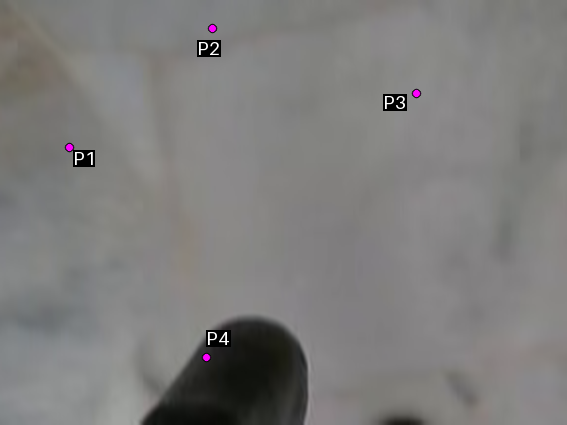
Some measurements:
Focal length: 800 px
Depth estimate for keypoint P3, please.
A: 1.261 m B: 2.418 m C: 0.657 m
C
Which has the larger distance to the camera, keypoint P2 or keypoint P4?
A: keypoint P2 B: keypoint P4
A
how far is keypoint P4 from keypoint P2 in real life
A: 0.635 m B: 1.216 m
A
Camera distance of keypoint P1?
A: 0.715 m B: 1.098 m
A
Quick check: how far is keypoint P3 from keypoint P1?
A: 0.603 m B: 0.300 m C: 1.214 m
B
